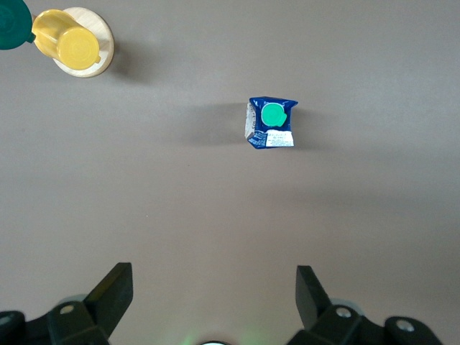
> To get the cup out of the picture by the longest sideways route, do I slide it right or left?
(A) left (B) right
B
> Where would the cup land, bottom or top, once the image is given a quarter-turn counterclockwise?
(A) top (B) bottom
B
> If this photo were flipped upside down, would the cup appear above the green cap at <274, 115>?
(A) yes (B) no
B
